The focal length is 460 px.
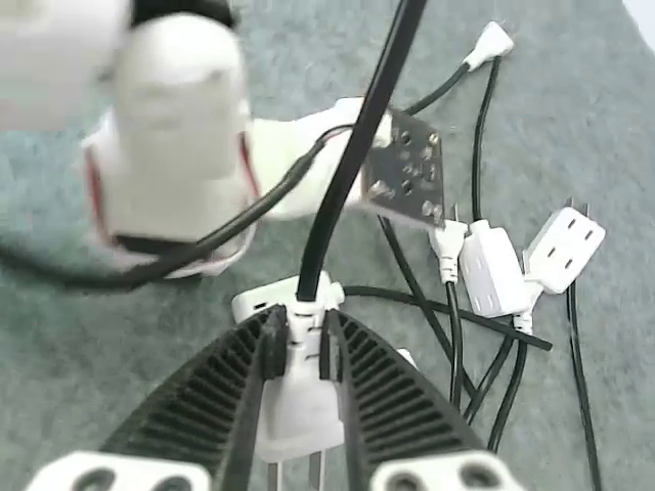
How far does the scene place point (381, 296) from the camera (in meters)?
0.264

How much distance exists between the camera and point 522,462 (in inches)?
10.50

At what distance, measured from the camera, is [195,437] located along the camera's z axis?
0.082 metres

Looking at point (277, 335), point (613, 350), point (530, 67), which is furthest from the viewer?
point (530, 67)

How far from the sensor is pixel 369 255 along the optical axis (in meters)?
0.272

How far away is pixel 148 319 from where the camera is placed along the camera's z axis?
23.0 cm

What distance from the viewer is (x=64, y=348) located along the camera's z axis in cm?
21.7

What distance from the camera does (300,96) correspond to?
0.930 feet

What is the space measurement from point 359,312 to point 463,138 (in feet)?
0.457

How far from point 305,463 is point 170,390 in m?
0.158

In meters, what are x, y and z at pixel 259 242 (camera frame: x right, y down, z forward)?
(-0.043, -0.002, 0.255)

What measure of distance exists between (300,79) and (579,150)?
0.678 feet

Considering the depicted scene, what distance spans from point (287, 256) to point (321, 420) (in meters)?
0.137

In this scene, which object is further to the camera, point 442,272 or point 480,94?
point 480,94

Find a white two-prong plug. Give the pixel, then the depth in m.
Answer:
(298, 410), 0.128 m

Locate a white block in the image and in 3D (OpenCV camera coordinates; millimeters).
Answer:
[257,299], at (-40, 26, 228)

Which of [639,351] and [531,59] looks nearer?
[639,351]

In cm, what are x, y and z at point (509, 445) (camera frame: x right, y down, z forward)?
(9.9, 11.5, 26.7)

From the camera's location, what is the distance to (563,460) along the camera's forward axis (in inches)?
10.80
